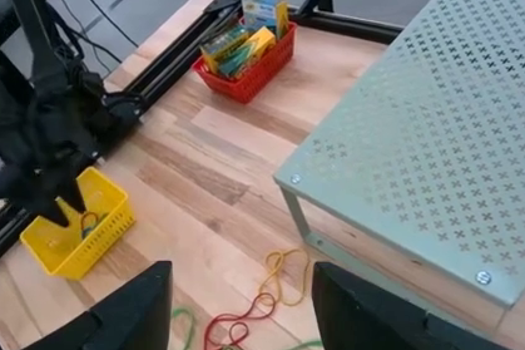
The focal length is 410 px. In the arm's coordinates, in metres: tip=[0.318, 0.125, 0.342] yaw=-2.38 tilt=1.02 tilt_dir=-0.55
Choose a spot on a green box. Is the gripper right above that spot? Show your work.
Green box: at (455, 143)
Going straight down, the gripper lands: below the picture
Error right in the picture ≈ 0.130 m
Error up in the picture ≈ 0.200 m
Picture right, in the arm's axes = (cos(yaw), sin(yaw)) = (cos(-2.38), sin(-2.38)) = (-0.724, -0.690)
Picture up, in the arm's axes = (-sin(yaw), cos(yaw)) = (0.690, -0.724)
Move = error right × picture right + error up × picture up = 0.130 × (-0.724, -0.690) + 0.200 × (0.690, -0.724) = (0.044, -0.235) m
Target = tip + move = (0.318, 0.125) + (0.044, -0.235) = (0.362, -0.110) m
Length of the move = √(0.044² + (-0.235)²) = 0.239 m
Lined up (within 0.02 m)? 0.239 ≥ 0.02, so no
